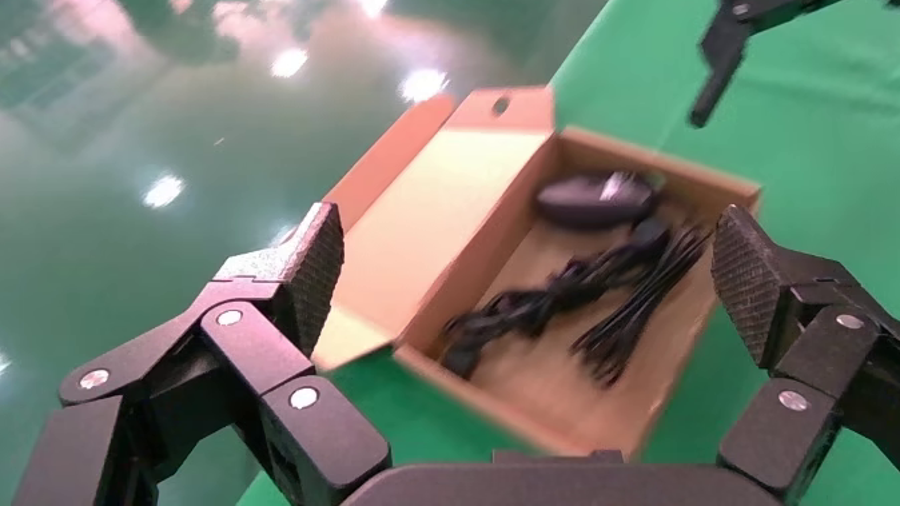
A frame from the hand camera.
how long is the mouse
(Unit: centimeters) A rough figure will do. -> 10
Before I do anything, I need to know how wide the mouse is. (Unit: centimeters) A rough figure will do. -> 5
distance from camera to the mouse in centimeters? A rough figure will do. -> 49
